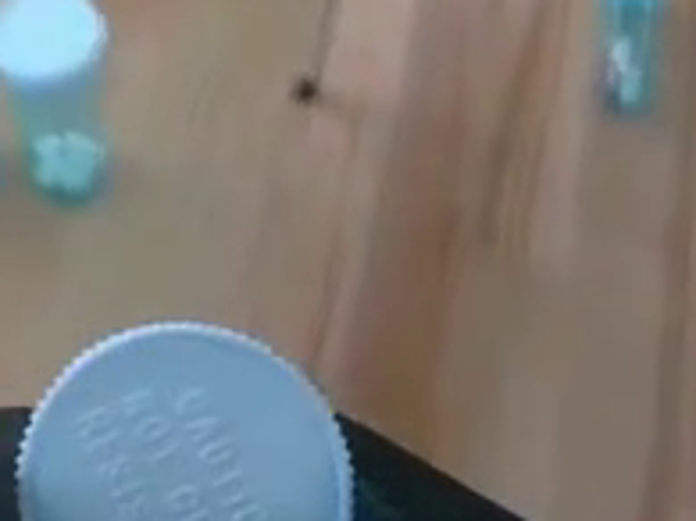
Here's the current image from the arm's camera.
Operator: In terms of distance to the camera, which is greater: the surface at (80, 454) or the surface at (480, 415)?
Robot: surface at (480, 415)
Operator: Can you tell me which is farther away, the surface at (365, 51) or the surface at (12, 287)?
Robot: surface at (365, 51)
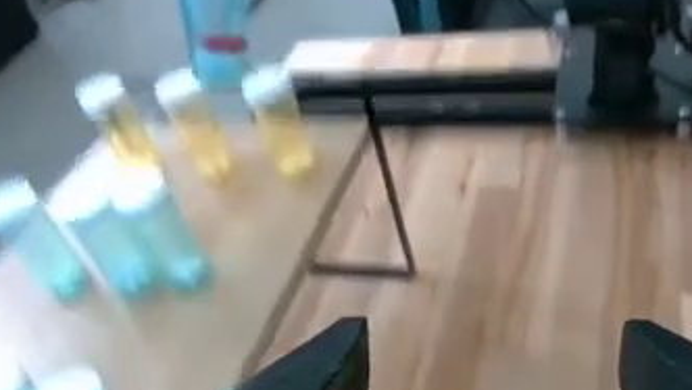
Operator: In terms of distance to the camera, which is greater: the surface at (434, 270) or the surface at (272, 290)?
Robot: surface at (434, 270)
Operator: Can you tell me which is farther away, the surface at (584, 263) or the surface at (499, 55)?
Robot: surface at (499, 55)
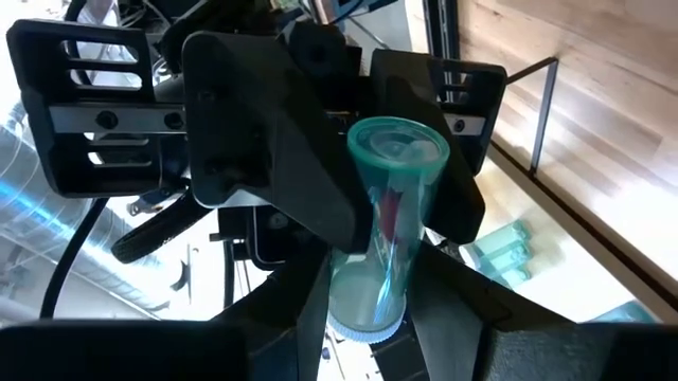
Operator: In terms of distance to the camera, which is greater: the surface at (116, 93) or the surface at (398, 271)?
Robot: surface at (116, 93)
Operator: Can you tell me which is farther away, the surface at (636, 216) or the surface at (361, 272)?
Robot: surface at (636, 216)
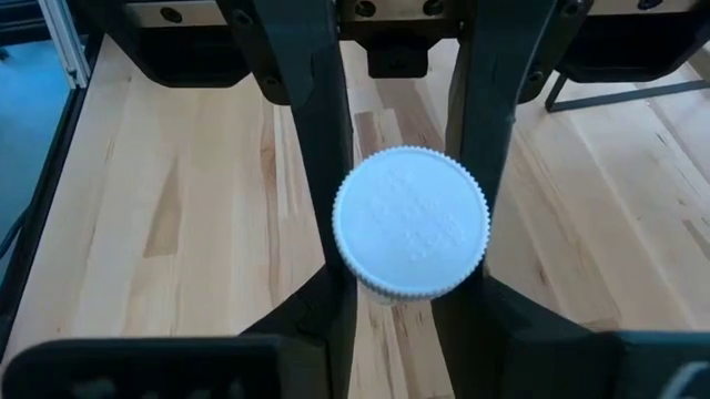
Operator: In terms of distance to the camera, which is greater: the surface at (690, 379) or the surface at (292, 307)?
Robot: surface at (292, 307)
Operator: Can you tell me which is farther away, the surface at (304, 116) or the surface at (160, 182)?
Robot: surface at (160, 182)
